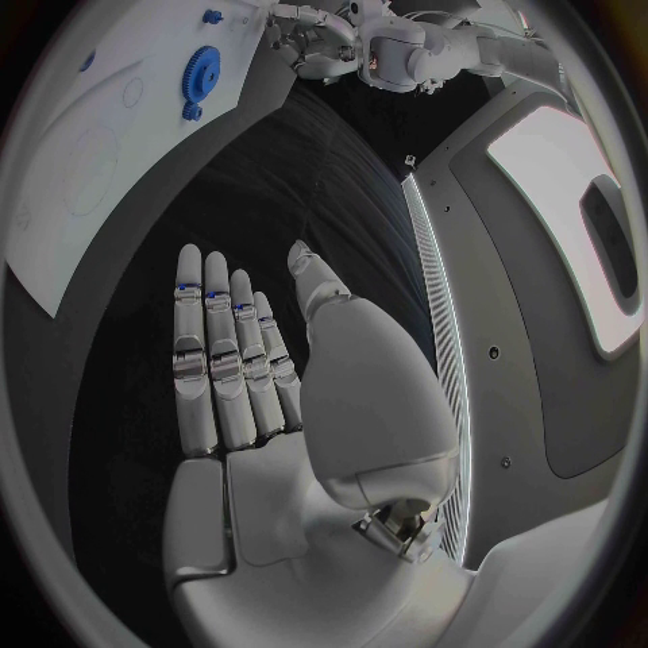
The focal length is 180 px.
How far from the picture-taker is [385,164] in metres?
2.316

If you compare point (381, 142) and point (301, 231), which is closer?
point (301, 231)

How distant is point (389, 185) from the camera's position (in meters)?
2.026

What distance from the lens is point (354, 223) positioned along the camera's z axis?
3.745 feet

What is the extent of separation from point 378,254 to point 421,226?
1.379 m

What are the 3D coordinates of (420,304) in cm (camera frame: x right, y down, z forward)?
(98.4, -14.4, 158.5)

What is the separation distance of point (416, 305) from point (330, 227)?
103.3 cm

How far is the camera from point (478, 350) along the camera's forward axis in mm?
1150

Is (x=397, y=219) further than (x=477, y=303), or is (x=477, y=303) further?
(x=397, y=219)

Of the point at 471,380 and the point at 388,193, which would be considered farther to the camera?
the point at 388,193

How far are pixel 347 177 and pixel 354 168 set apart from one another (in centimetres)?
28.3

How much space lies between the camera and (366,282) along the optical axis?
1.052m

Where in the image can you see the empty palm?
(263,405)

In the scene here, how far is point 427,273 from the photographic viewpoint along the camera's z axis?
1846 mm

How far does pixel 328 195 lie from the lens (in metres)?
1.039

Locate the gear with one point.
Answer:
(200, 69)

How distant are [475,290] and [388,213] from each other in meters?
1.046

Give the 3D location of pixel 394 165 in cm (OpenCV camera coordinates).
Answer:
(123.5, -205.7, 236.0)

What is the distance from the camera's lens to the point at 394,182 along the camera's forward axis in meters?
2.297
